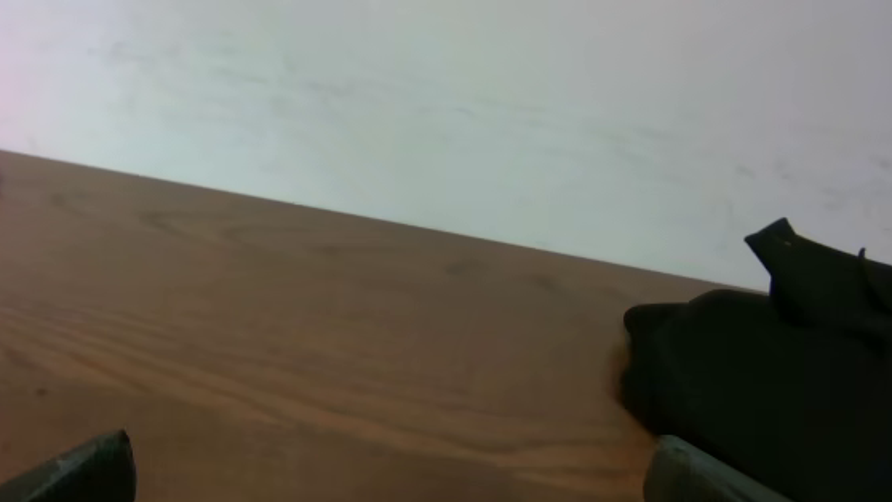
Estimate the straight-line distance from the gripper tips to the black fabric seen at [766, 374]. A rough figure will do. Answer in a sentence. I'd put it at 29 cm.
